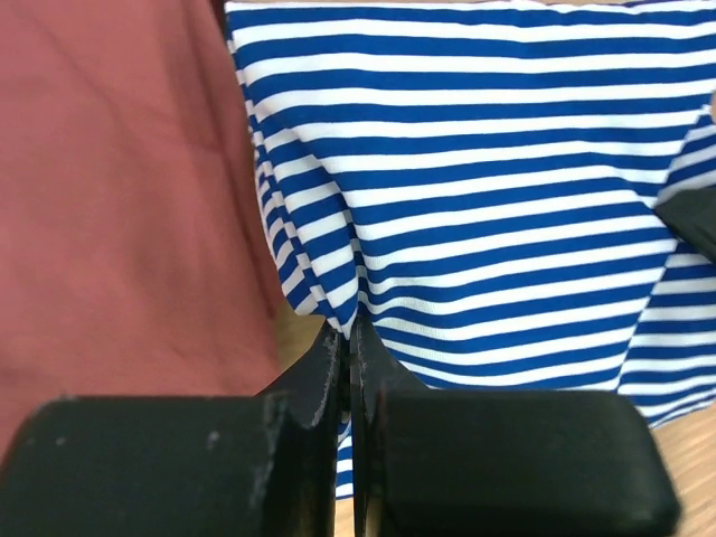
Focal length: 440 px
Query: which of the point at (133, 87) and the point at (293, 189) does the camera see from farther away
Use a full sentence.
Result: Between the point at (293, 189) and the point at (133, 87), the one that lies farther from the camera is the point at (133, 87).
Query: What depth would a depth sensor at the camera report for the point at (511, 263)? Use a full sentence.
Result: From where the picture was taken, the point at (511, 263) is about 13.9cm away.
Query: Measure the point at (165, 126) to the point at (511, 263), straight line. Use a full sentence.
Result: The Euclidean distance from the point at (165, 126) to the point at (511, 263) measures 16.2cm.
